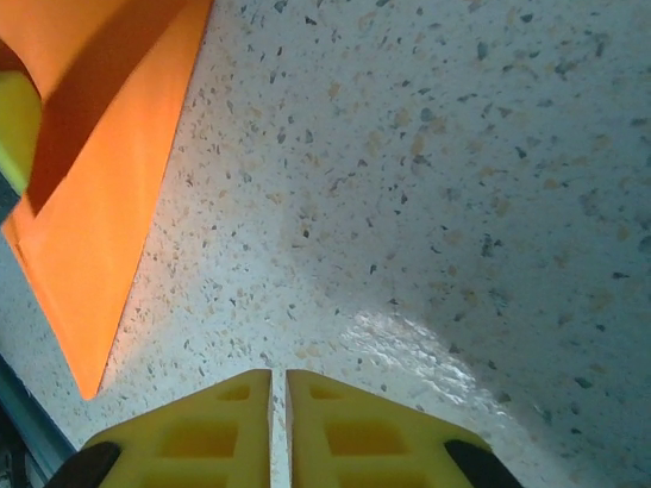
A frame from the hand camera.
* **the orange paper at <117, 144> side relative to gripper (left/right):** left
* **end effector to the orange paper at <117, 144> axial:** 98mm
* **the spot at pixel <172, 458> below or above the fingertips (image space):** below
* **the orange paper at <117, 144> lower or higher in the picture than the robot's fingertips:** higher
